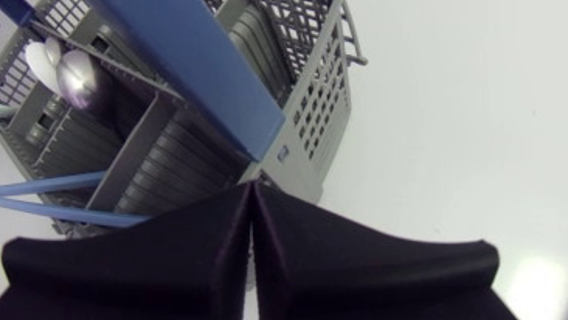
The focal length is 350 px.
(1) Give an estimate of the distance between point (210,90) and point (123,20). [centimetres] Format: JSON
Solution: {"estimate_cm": 2.7}
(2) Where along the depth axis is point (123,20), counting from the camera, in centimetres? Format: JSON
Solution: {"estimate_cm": 5.6}
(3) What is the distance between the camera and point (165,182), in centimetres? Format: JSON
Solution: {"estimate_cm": 16.7}
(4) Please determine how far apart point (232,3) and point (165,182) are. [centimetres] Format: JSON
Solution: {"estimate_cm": 9.5}
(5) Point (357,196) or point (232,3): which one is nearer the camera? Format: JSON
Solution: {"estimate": "point (232,3)"}
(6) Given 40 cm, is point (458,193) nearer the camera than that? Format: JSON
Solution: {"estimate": true}
